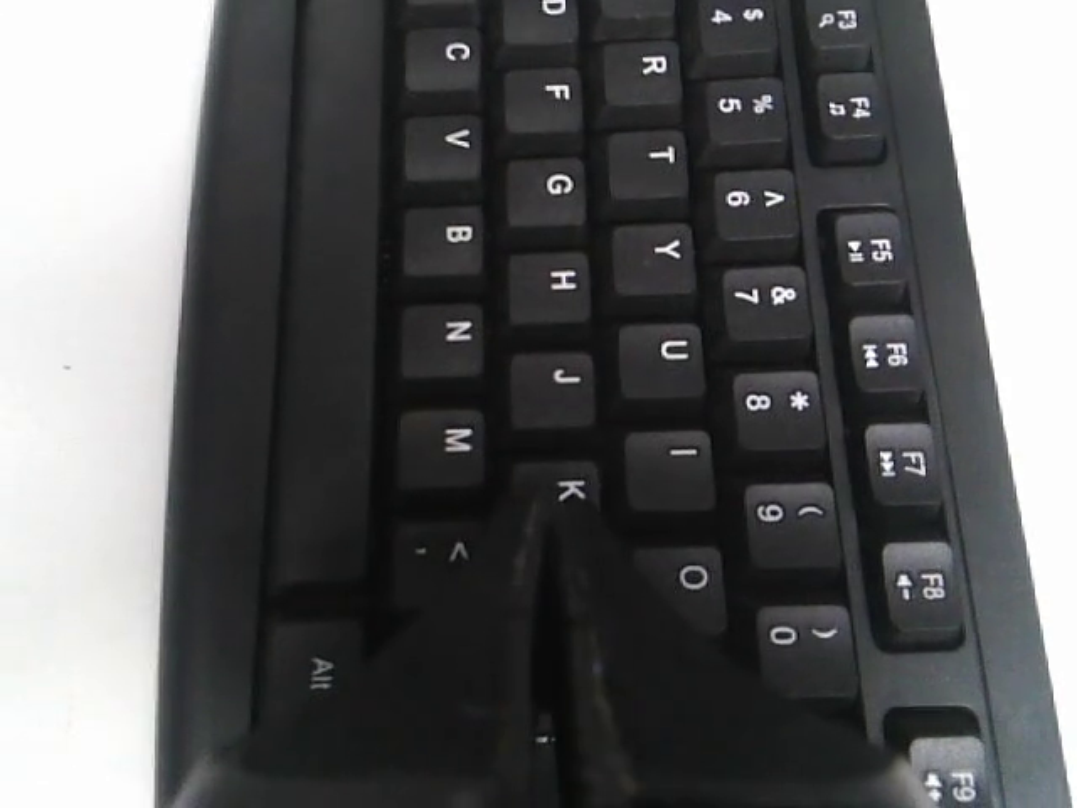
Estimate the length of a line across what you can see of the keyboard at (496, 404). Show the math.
Real span ~ 14.4 cm
Endpoints: (177, 404), (997, 404)
Apparent span = 997 - 177 = 820 px
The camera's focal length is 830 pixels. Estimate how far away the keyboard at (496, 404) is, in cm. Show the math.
Depth = focal length * real span / apparent span = 830 * 14.4 / 820 = 14.6 cm
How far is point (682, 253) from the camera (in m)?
0.15
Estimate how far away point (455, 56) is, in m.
0.16
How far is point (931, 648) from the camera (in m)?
0.13
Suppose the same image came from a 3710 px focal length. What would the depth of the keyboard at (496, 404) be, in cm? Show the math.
Depth = focal length * real span / apparent span = 3710 * 14.4 / 820 = 65.2 cm
